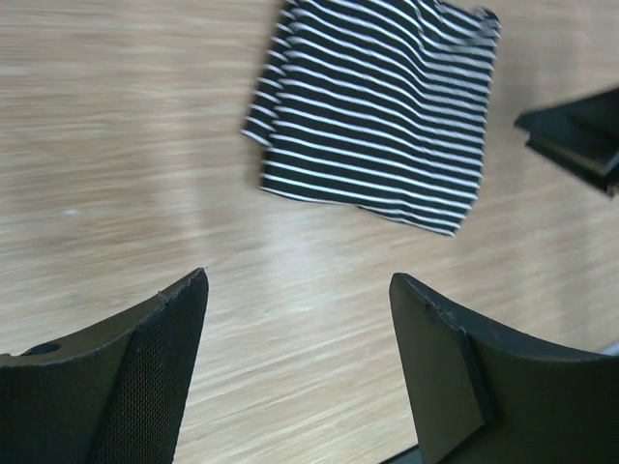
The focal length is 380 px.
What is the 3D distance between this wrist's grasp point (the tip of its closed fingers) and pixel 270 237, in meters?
0.14

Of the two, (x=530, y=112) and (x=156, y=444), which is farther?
(x=530, y=112)

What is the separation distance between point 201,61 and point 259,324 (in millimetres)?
191

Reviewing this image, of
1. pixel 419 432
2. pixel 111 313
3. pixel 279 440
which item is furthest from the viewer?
pixel 279 440

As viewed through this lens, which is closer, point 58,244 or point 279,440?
point 58,244

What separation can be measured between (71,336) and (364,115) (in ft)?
0.80

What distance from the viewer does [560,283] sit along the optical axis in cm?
43.1

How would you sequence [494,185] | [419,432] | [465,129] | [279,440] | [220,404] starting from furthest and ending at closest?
[494,185] > [465,129] > [279,440] > [220,404] > [419,432]

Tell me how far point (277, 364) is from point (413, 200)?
170mm

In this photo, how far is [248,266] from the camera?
280 mm

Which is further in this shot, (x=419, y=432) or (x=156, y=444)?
(x=419, y=432)

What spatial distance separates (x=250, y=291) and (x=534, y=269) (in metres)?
0.32

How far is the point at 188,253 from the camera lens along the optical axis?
26.2cm

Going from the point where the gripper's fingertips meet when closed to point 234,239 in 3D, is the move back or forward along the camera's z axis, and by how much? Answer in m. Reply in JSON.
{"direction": "forward", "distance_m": 0.125}

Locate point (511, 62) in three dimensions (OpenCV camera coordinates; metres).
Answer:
(0.199, -0.171, 0.373)

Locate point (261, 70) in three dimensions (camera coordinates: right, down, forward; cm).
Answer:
(-3.5, -11.8, 27.3)

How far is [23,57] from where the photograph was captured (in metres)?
0.22

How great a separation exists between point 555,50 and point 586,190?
0.16 m

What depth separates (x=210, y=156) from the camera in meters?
0.26

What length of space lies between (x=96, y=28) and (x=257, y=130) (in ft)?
0.37

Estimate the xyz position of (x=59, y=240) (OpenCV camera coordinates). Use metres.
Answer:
(-0.154, 0.004, 0.230)

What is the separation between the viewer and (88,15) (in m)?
0.23

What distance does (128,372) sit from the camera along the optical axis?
0.08 m

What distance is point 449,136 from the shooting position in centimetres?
31.8

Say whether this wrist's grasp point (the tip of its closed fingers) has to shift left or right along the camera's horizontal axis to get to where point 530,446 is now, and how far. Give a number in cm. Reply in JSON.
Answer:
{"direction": "right", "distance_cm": 4.1}

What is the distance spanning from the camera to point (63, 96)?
0.23m

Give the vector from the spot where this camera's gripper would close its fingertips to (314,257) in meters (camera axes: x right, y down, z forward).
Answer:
(0.007, 0.000, 0.152)
